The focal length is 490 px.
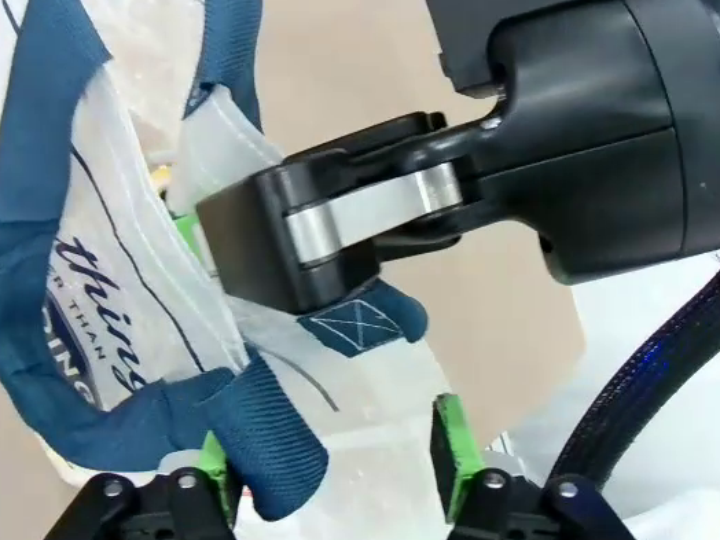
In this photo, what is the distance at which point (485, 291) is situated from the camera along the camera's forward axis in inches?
23.84

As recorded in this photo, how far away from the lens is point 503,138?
93mm

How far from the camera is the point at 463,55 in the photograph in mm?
95

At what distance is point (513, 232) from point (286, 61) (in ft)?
1.219

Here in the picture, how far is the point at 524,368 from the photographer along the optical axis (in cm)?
62.2

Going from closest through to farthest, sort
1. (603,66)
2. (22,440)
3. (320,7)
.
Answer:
(603,66), (22,440), (320,7)

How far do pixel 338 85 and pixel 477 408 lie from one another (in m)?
0.409

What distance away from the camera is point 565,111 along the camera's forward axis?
87 millimetres

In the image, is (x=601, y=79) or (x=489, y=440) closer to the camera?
(x=601, y=79)

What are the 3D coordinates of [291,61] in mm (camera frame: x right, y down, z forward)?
(-75, -229, 509)

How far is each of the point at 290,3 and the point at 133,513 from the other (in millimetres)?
561

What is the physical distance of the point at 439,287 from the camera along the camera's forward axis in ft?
1.846

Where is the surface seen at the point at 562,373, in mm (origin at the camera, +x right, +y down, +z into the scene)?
(296, 149, 672)

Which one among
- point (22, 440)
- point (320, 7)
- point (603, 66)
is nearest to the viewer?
point (603, 66)

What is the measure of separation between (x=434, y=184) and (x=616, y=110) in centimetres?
3.9

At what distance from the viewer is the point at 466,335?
57.2 centimetres

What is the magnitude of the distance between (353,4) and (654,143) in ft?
1.904

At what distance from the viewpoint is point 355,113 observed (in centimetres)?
54.7

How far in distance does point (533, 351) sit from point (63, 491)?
57.6 centimetres

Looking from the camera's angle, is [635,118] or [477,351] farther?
[477,351]

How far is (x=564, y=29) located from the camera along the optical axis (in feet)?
0.274

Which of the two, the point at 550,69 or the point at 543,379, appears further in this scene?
the point at 543,379

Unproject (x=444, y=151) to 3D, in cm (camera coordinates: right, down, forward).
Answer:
(1.7, -2.4, 9.7)
